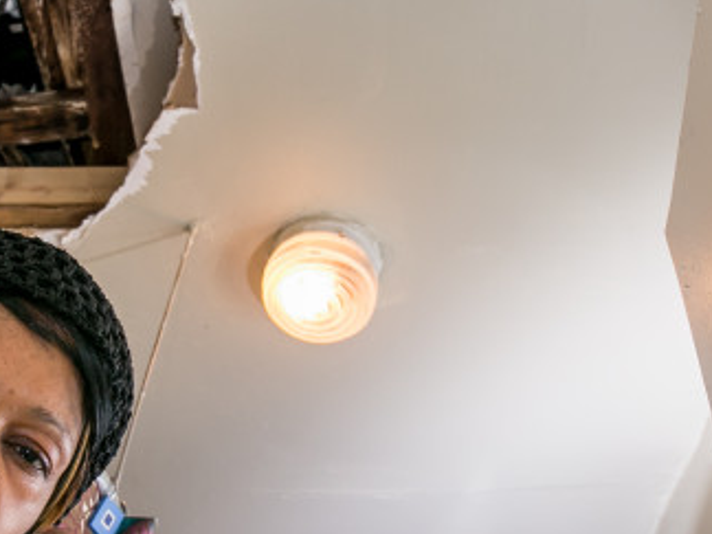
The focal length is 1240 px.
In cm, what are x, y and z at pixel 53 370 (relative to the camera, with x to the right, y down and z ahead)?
(-25, 9, 101)

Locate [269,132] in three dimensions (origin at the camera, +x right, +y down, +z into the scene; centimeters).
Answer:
(-12, -19, 175)

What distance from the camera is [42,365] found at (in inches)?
39.4

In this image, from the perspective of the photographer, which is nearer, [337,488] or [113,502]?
[113,502]

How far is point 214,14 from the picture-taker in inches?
64.5

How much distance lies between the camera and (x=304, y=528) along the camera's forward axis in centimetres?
229

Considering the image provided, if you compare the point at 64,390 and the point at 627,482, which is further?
the point at 627,482

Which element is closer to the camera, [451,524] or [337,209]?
[337,209]

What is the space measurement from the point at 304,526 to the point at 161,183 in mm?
780

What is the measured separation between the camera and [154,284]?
1932 millimetres

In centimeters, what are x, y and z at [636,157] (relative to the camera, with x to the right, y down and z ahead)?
(39, -15, 176)

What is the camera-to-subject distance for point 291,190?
71.4 inches

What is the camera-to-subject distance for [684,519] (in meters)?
2.18

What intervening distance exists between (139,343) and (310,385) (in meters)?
0.29

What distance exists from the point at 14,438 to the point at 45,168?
1.00 m

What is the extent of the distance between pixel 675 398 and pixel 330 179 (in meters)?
0.71

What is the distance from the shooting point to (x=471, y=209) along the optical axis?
1.82 m

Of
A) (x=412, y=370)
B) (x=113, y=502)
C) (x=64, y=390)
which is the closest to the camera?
(x=64, y=390)

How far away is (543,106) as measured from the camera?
1708 millimetres

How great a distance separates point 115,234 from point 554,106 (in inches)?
26.8

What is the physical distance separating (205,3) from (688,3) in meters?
0.62

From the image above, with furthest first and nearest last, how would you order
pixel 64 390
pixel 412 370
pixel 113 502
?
pixel 412 370, pixel 113 502, pixel 64 390

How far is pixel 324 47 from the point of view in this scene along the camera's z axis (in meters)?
1.66
